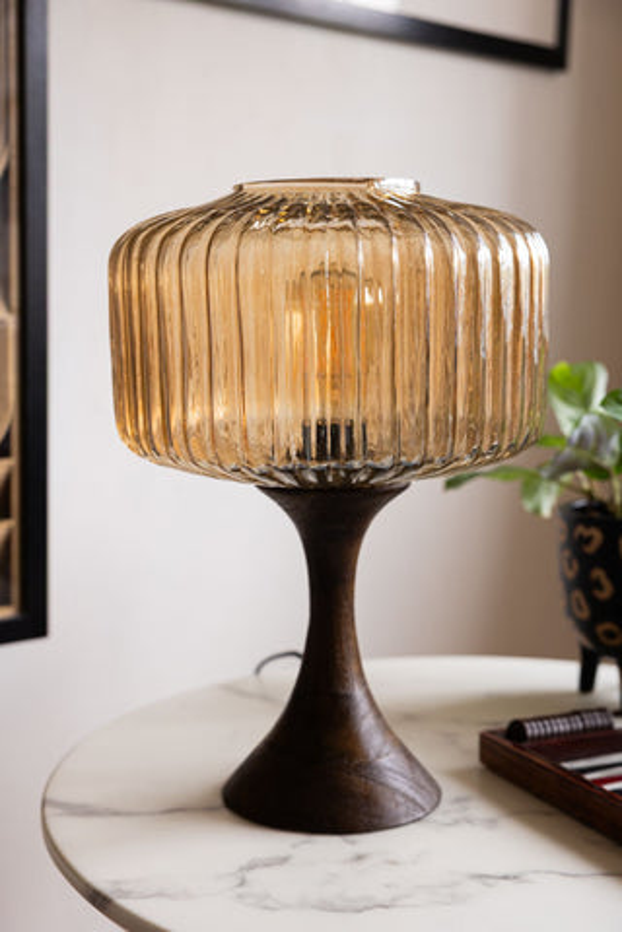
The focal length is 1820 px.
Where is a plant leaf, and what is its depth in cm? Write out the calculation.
Pixel: (576, 391)
Opposite edges: (560, 428), (591, 362)
Apparent span = sqrt((591 - 560)^2 + (428 - 362)^2) = 73 px
True span ≈ 6.1 cm
Distance = focal length * true span / apparent span = 1820 * 6.1 / 73 = 152.1 cm
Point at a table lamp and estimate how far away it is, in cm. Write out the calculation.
Pixel: (331, 418)
Opposite edges: (331, 179), (331, 832)
Apparent span = 832 - 179 = 653 px
True span ≈ 40.5 cm
Distance = focal length * true span / apparent span = 1820 * 40.5 / 653 = 112.9 cm
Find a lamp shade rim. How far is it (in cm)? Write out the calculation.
Pixel: (333, 185)
Opposite edges: (236, 185), (418, 185)
Apparent span = 418 - 236 = 182 px
True span ≈ 12.0 cm
Distance = focal length * true span / apparent span = 1820 * 12.0 / 182 = 120.0 cm
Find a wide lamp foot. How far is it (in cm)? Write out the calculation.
Pixel: (333, 701)
Opposite edges: (333, 492), (333, 830)
Apparent span = 830 - 492 = 338 px
True span ≈ 22.6 cm
Distance = focal length * true span / apparent span = 1820 * 22.6 / 338 = 121.7 cm
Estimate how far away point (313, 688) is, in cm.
123.0
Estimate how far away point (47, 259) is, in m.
1.62
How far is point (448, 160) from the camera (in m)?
1.96
